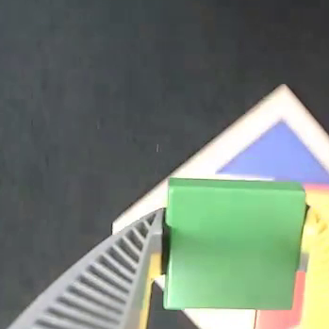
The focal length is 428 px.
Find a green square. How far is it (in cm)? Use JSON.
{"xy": [235, 255], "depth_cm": 12.0}
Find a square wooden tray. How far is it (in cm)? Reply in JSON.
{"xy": [282, 95], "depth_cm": 21.6}
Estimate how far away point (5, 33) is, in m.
0.22
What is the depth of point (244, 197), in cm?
11.5
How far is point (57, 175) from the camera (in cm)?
23.4
